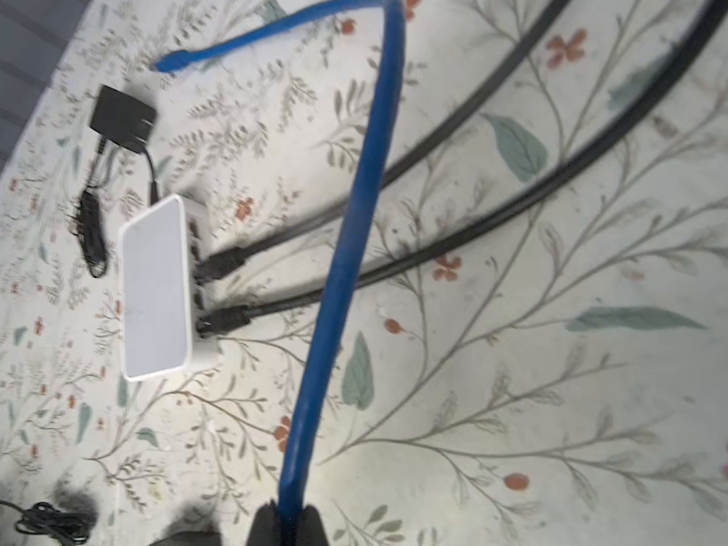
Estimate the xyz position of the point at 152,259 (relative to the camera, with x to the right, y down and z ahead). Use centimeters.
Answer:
(-13.8, -0.8, 24.3)

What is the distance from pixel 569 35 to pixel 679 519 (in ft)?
0.521

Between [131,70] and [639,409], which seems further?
[131,70]

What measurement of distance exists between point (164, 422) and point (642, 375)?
248 millimetres

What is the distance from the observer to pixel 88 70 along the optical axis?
1.206ft

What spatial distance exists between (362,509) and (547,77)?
18.3cm

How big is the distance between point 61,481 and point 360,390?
289 millimetres

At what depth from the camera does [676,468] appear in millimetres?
140

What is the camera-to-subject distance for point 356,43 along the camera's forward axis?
0.222m

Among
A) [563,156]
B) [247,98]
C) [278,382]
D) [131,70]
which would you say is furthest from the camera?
[131,70]

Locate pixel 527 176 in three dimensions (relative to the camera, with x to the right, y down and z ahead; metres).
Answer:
(0.060, -0.034, 0.173)

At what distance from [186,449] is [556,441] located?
199mm

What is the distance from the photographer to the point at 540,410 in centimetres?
15.7

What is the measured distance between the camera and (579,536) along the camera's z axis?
146 millimetres

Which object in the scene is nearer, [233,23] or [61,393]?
[233,23]

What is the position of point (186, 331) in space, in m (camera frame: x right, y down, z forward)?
(-0.104, 0.032, 0.218)

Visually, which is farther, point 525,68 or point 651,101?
point 525,68

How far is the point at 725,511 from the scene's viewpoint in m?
0.134

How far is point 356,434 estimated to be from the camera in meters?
0.186

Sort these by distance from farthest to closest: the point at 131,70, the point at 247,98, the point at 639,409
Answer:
the point at 131,70 > the point at 247,98 > the point at 639,409

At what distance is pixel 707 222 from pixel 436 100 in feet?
0.344

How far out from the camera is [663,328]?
147 mm

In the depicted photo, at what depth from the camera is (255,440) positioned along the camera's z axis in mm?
210
